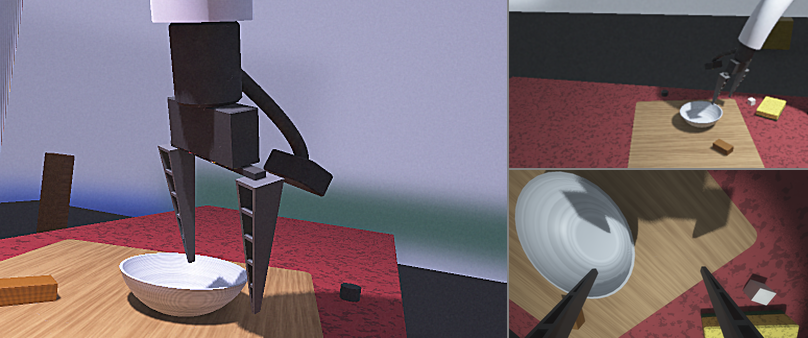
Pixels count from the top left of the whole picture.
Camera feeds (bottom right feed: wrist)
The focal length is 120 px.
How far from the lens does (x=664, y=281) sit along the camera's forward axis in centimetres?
17.7

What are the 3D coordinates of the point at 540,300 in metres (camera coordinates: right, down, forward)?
(-0.239, 0.095, 0.234)

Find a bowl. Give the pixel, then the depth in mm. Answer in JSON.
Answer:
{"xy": [574, 233], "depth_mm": 167}

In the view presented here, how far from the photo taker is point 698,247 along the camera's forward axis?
0.153m

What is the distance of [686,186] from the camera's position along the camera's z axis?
0.430 feet

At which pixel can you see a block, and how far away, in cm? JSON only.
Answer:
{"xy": [759, 292], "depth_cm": 14.1}

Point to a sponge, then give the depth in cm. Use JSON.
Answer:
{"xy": [761, 321], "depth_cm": 15.5}

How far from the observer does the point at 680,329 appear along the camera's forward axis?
0.677 ft

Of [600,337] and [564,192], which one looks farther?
[600,337]

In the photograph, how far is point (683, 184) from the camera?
0.430 ft

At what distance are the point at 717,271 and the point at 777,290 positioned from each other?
8.4cm

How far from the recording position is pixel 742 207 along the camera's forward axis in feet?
0.429

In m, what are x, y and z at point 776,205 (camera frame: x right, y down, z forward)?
(0.128, -0.053, 0.126)

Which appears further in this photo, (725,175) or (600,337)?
(600,337)

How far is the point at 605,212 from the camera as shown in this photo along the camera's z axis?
146mm

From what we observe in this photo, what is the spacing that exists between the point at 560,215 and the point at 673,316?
227mm

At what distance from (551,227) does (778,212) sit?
278 mm

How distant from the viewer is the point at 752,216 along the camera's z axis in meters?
0.132

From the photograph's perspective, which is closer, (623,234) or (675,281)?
(623,234)

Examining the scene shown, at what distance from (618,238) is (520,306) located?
29.5 cm
